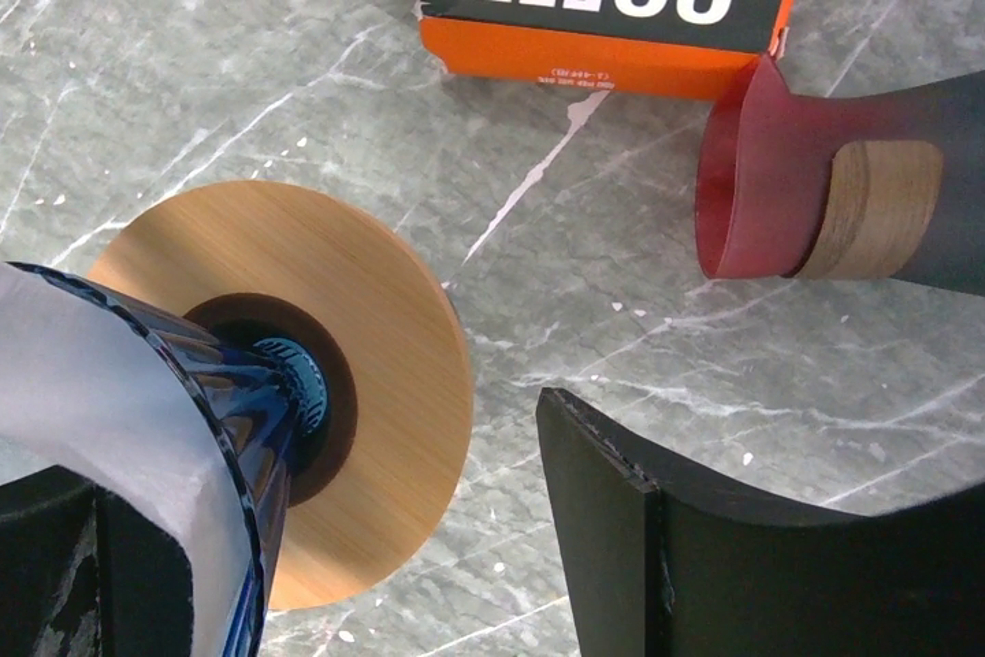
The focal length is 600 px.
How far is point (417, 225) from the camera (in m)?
0.292
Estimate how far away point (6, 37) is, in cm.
32.2
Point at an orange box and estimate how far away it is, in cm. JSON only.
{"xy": [645, 47], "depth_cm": 21.9}
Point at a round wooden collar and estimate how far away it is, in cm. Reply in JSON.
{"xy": [237, 238], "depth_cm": 15.9}
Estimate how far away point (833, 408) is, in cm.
26.7
